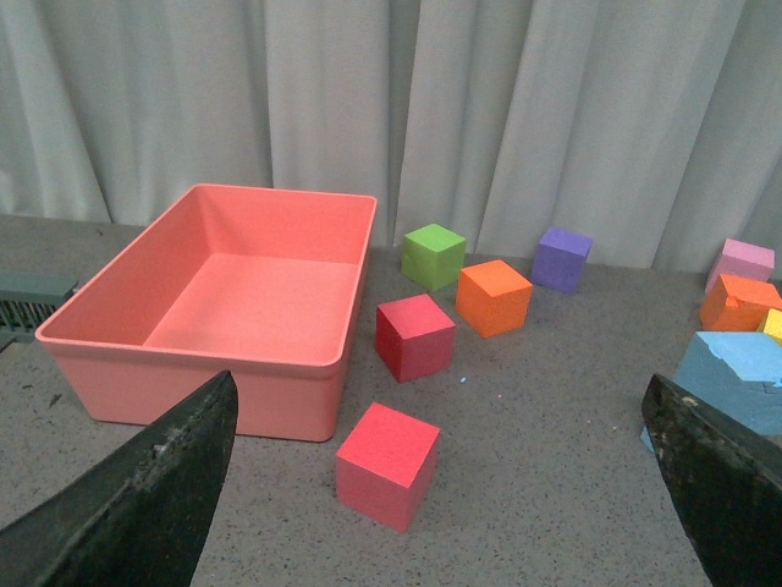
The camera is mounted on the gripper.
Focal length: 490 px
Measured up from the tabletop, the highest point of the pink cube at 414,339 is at 6.0cm.
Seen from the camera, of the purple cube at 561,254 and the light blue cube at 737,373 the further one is the purple cube.
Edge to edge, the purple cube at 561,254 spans 6.3cm.
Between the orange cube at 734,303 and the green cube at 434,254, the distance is 35.6cm.
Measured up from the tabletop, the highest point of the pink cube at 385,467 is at 6.0cm.
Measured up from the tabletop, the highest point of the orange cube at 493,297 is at 6.1cm.
